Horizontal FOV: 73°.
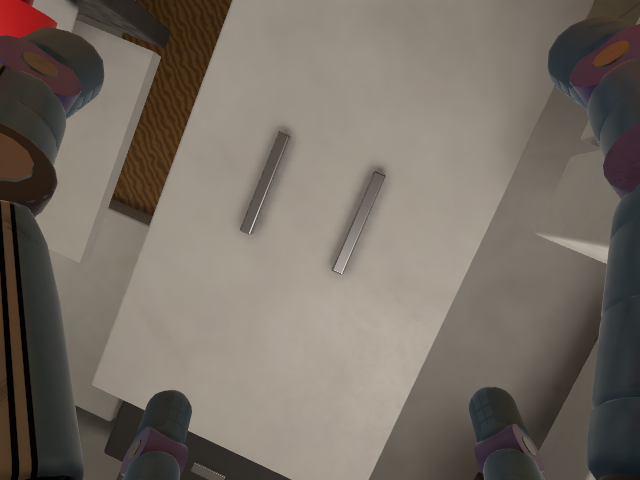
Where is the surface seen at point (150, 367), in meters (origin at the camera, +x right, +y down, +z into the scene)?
(-0.548, 0.412, 1.392)

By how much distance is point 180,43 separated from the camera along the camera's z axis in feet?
7.13

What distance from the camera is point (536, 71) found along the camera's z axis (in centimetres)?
119.0

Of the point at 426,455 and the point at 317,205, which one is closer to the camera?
the point at 317,205

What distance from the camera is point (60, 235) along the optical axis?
4.722 feet

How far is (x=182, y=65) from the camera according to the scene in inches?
85.89

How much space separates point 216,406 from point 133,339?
344mm

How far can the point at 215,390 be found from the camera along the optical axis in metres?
1.38

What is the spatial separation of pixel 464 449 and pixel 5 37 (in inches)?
102.16

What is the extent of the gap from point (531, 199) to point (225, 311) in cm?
160.4

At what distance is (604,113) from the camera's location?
0.09 meters

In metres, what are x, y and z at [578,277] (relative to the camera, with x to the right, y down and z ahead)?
(1.280, 0.186, 2.133)

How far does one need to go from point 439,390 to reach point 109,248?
1.82 metres

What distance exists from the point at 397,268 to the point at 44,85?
1221 mm

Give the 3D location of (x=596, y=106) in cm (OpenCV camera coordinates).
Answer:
(6.3, -3.0, 9.8)

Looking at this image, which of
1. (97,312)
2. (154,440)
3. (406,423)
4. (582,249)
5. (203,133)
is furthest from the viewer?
(406,423)

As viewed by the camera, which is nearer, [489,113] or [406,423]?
[489,113]

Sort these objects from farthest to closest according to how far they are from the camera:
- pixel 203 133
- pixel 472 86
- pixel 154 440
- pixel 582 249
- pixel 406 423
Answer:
pixel 406 423 > pixel 203 133 > pixel 472 86 > pixel 582 249 > pixel 154 440

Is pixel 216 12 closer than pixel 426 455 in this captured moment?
Yes

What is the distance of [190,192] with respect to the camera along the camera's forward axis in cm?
132.6

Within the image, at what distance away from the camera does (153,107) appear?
2217 mm

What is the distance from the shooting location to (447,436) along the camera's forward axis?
2.27 metres

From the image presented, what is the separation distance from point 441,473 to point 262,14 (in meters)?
2.32
